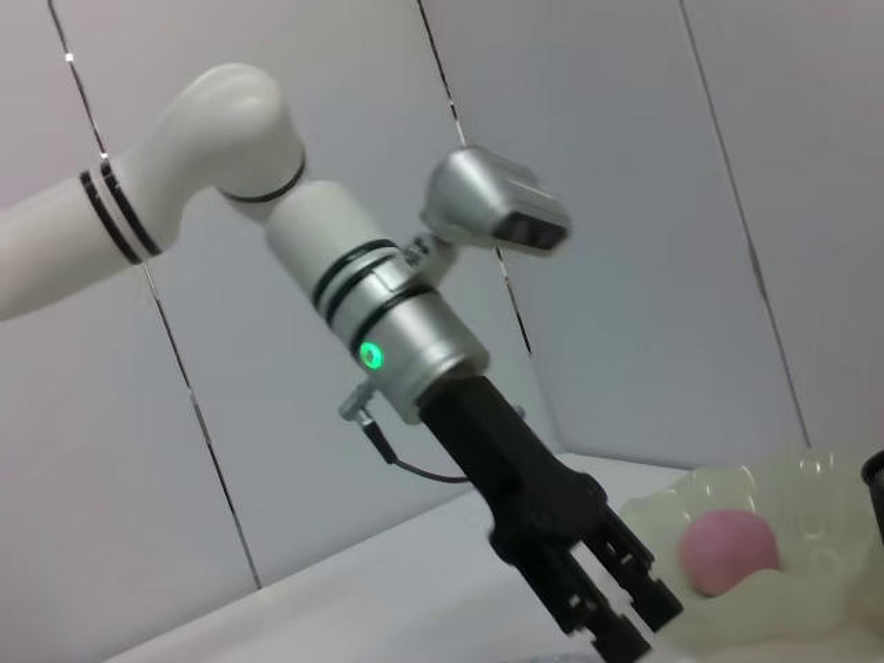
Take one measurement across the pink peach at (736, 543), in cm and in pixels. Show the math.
Physical size ≈ 6.5 cm
Opposite edges: (681, 568), (770, 528)
Apparent size = √((770 − 681)² + (568 − 528)²) = 98 px
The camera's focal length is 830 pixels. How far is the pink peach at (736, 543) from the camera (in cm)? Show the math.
Distance = focal length × physical size / apparent size = 830 × 6.5 / 98 = 55.1 cm
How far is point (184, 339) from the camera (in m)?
0.911
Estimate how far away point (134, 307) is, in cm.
89.2
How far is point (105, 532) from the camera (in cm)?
87.5
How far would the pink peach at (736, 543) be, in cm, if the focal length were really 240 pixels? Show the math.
Distance = focal length × physical size / apparent size = 240 × 6.5 / 98 = 15.9 cm
